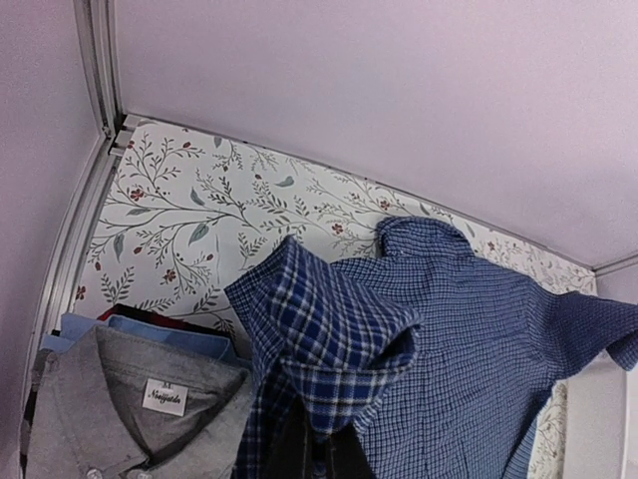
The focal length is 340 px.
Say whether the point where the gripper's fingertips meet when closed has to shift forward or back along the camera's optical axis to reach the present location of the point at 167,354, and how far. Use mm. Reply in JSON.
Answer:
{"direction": "forward", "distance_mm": 140}

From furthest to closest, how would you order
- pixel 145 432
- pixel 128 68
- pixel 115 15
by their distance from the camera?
pixel 128 68 → pixel 115 15 → pixel 145 432

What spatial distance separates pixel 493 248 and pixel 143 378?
58.0cm

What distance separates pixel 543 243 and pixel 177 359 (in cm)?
76.1

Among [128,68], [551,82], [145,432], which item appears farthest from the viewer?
[128,68]

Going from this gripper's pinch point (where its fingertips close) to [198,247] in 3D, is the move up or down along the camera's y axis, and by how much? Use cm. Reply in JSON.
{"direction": "up", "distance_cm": 3.7}

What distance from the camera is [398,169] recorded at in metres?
0.48

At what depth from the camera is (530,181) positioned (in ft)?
1.50

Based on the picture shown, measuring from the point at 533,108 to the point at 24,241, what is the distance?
1.906ft

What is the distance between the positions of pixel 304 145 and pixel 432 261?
247 mm

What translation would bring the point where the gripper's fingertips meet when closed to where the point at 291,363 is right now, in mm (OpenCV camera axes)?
(-7, -17, -7)

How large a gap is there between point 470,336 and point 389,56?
414 mm

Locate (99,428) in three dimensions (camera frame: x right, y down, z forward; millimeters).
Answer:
(-152, 136, 178)

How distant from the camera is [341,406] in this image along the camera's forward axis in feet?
0.27

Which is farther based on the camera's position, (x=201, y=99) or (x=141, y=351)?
(x=201, y=99)

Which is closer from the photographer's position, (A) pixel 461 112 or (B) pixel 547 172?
(A) pixel 461 112

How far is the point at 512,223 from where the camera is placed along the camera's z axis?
583 millimetres

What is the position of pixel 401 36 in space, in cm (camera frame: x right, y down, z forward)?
(8.1, -18.9, 28.0)

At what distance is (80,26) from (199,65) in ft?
0.47

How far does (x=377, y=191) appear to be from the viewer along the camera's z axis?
498 mm

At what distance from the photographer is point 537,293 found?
0.58m

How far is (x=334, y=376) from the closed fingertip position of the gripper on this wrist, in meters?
0.02

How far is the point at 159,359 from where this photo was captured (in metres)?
0.23

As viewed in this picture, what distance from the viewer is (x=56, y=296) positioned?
31.2 cm

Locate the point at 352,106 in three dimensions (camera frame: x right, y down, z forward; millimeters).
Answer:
(43, -151, 379)

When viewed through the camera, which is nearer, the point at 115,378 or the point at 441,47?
the point at 115,378

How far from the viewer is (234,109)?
398 mm
